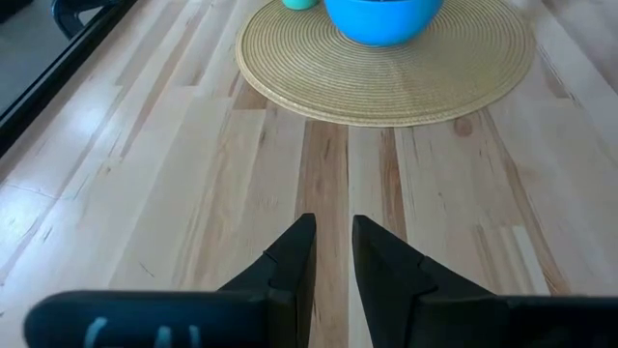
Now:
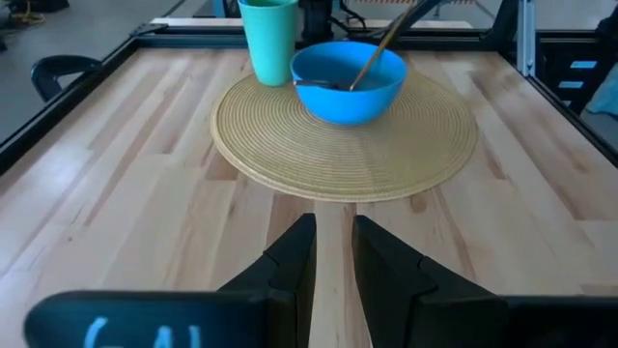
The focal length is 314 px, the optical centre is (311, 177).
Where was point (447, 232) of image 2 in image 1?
[496, 156]
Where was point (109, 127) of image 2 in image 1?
[134, 61]
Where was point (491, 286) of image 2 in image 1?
[545, 210]
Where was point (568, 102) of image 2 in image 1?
out of view
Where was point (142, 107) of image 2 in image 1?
[164, 40]
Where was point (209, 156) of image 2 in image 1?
[236, 85]
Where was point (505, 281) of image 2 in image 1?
[561, 205]
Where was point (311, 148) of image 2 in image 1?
[343, 72]
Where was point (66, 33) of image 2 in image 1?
out of view
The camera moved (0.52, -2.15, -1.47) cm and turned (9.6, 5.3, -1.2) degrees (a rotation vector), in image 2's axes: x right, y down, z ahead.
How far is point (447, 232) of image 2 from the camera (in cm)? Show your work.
Match in image 1: (496, 156)
Lens distortion: small
With the camera's turn undone = (496, 156) rotated by (-9.6, -5.3, 1.2) degrees = (459, 212)
Disparity in y = 212 - 232 = -20 px
Pixels from centre = 212 - 177 = 35 px
Depth = (focal length × move down - pixels from centre × move ahead) / disparity = (314 × (-2.15) - 35 × (-1.47)) / (-20) = (-675.1 - (-51.45)) / (-20) = -623.65 / (-20) = 31.2 cm
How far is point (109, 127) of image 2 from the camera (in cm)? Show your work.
Match in image 1: (134, 61)
Lens distortion: small
With the camera's turn undone = (134, 61) rotated by (-9.6, -5.3, 1.2) degrees = (105, 109)
Disparity in y = 109 - 127 = -18 px
Pixels from centre = 109 - 177 = -68 px
Depth = (focal length × move down - pixels from centre × move ahead) / disparity = (314 × (-2.15) - (-68) × (-1.47)) / (-18) = (-675.1 - 99.96) / (-18) = -775.06 / (-18) = 43.1 cm
